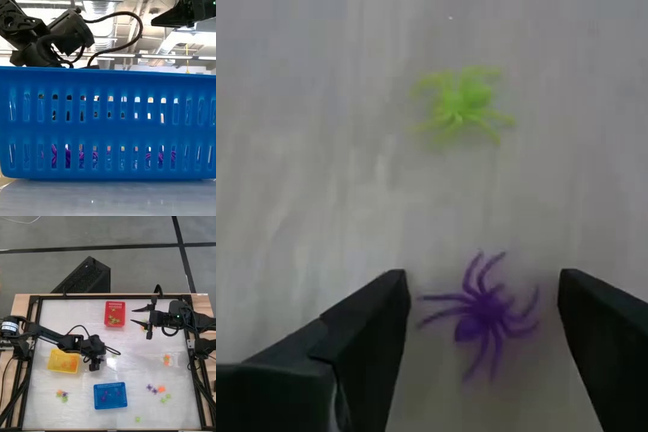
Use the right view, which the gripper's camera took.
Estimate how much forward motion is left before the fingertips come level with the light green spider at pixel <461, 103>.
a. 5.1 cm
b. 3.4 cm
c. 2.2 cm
b.

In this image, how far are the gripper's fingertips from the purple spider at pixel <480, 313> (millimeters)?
8 mm

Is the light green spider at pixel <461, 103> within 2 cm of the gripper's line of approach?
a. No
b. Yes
a.

